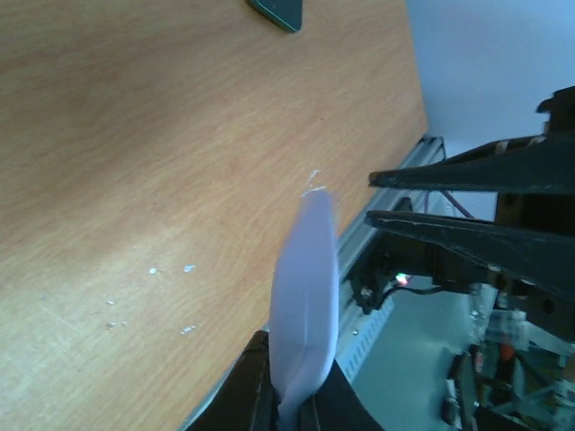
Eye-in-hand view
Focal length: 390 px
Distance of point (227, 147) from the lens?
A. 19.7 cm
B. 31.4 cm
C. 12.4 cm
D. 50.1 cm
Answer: B
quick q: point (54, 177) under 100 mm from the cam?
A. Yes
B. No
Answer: B
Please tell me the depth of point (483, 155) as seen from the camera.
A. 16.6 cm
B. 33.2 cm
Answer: A
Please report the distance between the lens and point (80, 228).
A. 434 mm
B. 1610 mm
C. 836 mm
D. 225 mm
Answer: D
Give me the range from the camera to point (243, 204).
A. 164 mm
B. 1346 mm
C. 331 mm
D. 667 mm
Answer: C
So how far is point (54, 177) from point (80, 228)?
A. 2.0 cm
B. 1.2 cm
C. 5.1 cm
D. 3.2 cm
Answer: D
